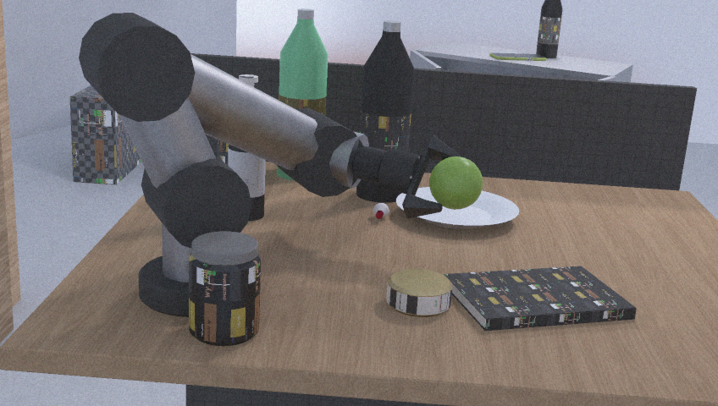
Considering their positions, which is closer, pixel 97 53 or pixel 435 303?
pixel 97 53

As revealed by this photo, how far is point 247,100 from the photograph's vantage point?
1184 mm

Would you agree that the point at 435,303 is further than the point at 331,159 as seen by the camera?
No

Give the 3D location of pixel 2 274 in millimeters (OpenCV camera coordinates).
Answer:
(-1077, 216, 2757)

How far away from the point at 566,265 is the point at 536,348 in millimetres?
298

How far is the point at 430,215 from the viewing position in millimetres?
1549

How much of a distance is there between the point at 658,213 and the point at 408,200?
582mm

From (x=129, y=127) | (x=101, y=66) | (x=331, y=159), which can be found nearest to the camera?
(x=101, y=66)

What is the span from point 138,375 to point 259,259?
0.620ft

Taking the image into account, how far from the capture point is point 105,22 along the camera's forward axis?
3.510 ft

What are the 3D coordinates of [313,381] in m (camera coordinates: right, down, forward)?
(-0.051, 0.199, 1.022)

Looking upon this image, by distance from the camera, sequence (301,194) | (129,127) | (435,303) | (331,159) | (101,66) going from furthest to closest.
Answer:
1. (301,194)
2. (331,159)
3. (435,303)
4. (129,127)
5. (101,66)

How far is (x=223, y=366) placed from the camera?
3.356 ft

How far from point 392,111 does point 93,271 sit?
0.58 metres

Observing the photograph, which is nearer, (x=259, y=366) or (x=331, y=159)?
(x=259, y=366)

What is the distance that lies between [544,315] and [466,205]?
0.696 feet

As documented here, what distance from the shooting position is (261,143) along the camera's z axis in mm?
1236

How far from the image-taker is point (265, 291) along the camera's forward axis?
1.22 meters

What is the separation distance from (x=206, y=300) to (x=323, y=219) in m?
0.49

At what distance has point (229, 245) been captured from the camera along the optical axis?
105.1 cm

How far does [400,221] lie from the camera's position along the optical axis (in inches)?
59.97

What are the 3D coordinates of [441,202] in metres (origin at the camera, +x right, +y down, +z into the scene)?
(0.117, -0.001, 1.299)

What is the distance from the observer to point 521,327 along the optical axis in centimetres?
115.6
